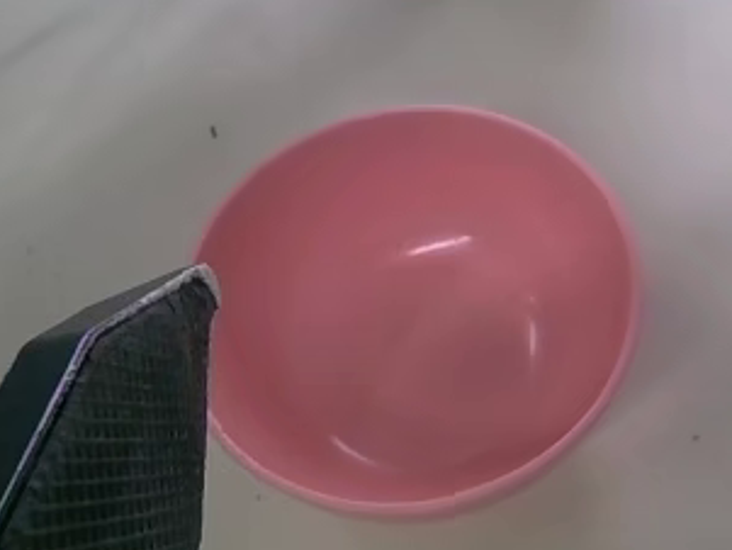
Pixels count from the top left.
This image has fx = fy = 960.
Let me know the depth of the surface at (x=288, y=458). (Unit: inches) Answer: 10.2
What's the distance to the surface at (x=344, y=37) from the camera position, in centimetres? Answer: 39.1
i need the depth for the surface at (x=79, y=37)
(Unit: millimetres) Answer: 425
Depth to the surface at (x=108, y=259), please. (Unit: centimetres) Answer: 35.4
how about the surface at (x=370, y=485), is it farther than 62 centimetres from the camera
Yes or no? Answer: No.
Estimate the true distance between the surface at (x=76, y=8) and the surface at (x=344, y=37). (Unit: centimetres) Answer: 13.3
